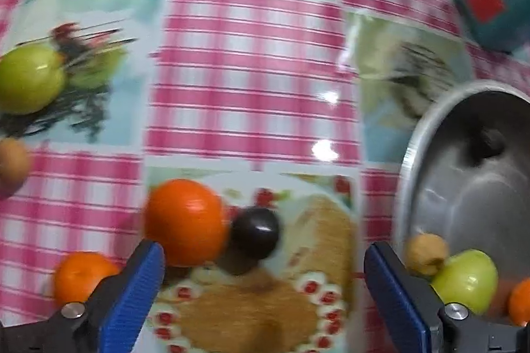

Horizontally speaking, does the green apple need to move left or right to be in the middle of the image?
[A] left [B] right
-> B
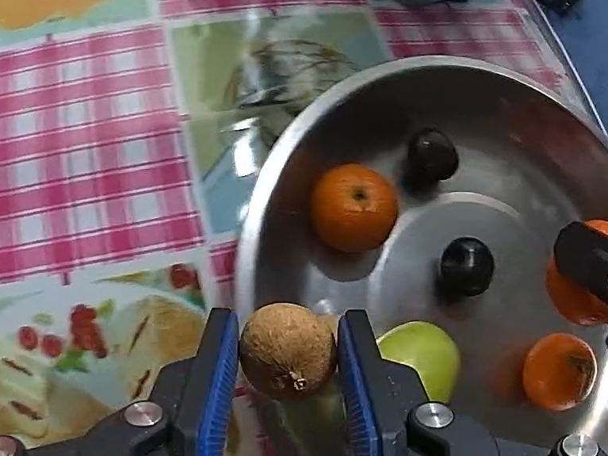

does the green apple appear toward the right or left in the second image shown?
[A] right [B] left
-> A
